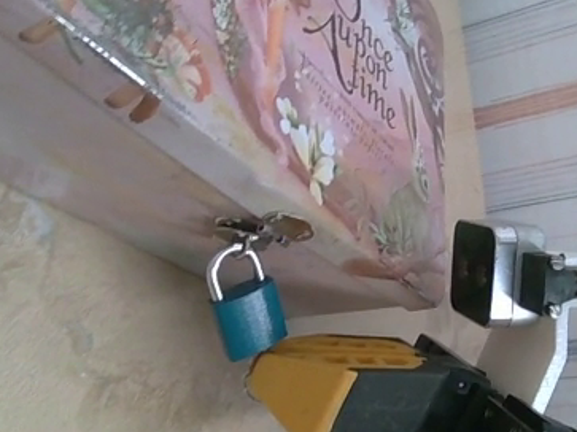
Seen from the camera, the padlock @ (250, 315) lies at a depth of 21.9 centimetres.
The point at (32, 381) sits 20.7 centimetres from the camera.
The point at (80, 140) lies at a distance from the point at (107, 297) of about 8.0 centimetres.
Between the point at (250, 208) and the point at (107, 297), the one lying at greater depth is the point at (107, 297).
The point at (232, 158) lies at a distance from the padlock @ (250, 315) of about 6.5 centimetres.
